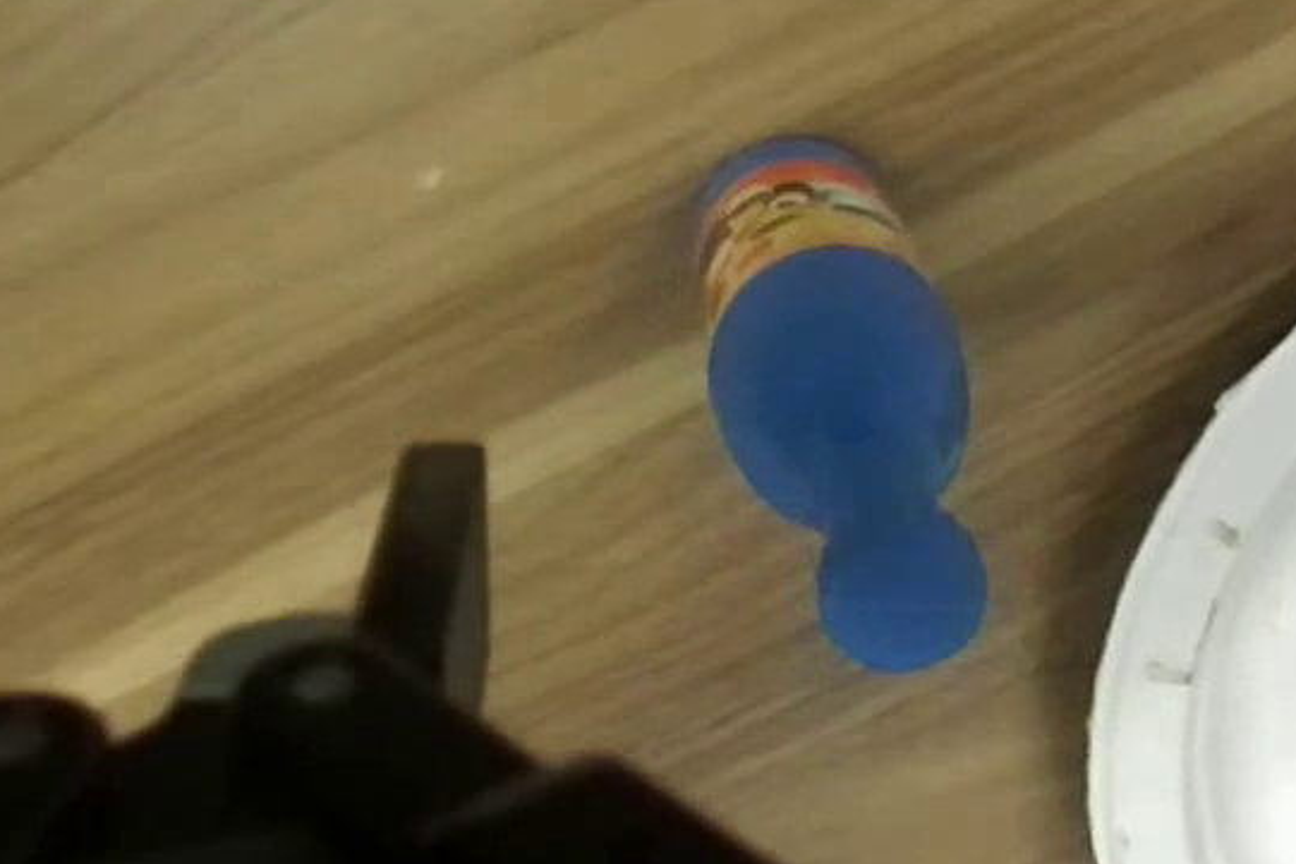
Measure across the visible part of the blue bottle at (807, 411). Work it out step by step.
True size ≈ 3.0 cm
Opposite edges: (718, 426), (968, 384)
Apparent size = √((968 - 718)² + (426 - 384)²) = 254 px
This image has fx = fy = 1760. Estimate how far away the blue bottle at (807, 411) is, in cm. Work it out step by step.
Depth = focal length × true size / apparent size = 1760 × 3.0 / 254 = 20.8 cm
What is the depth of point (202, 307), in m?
0.28
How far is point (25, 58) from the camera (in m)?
0.27
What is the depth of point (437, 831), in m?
0.09
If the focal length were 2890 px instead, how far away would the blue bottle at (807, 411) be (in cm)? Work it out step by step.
Depth = focal length × true size / apparent size = 2890 × 3.0 / 254 = 34.1 cm
